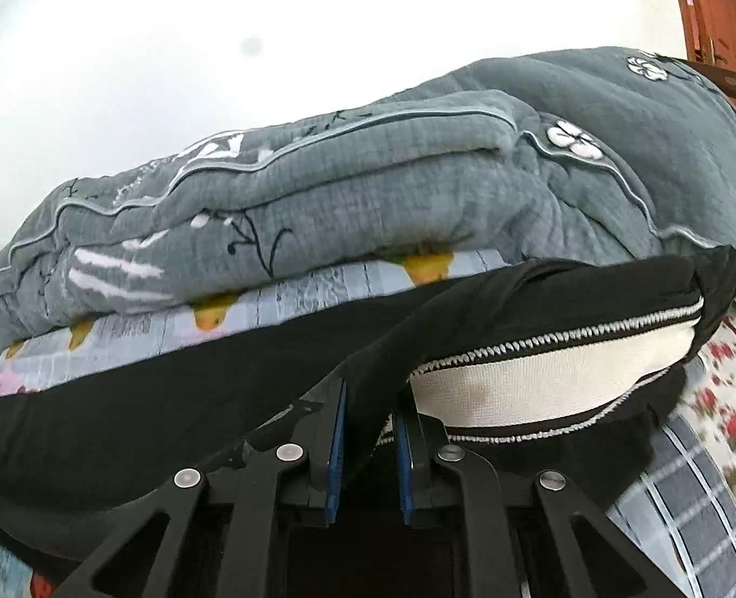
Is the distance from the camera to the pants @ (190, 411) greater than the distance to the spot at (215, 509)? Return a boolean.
True
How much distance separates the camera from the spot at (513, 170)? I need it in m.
0.293 m.
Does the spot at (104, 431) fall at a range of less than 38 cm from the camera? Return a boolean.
True
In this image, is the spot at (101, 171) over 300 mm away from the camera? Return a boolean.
True
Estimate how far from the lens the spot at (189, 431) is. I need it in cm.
22.6 cm.
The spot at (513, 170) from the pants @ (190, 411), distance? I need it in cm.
37.2 cm.
